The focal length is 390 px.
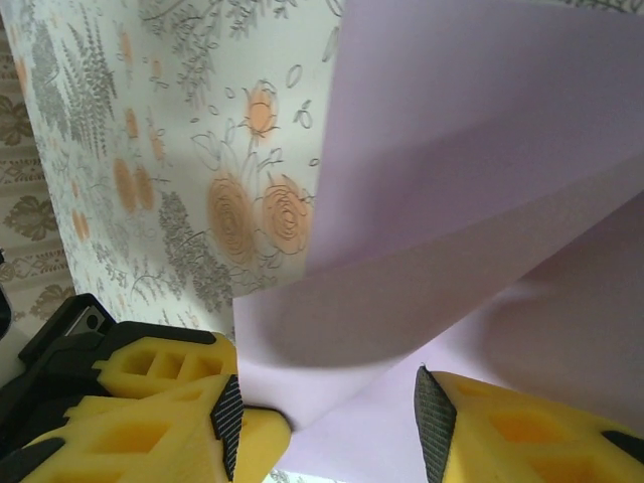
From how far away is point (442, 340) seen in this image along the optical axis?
0.105 meters

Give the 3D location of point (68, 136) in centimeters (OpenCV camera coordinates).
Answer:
(-24.4, -10.0, 37.0)

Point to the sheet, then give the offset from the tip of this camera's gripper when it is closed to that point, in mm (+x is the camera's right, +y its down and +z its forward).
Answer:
(453,151), offset (28, -56, -3)

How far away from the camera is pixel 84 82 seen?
0.292 meters

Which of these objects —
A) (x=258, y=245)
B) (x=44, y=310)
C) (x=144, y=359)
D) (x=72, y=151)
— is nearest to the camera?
(x=144, y=359)

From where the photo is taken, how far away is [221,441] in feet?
0.257

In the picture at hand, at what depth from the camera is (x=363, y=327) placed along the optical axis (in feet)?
0.329

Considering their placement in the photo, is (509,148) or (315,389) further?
(315,389)

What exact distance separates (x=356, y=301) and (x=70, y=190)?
1.437 feet

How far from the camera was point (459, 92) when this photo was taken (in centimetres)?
8.5

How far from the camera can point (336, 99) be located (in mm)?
112

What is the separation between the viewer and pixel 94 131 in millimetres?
303

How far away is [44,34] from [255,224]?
34.0 cm

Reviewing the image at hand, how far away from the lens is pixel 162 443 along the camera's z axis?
0.203 ft

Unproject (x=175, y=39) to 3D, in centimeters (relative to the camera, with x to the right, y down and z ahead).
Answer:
(-6.6, -8.9, 17.3)

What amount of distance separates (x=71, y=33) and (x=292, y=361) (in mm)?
313

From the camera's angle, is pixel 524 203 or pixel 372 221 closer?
pixel 524 203
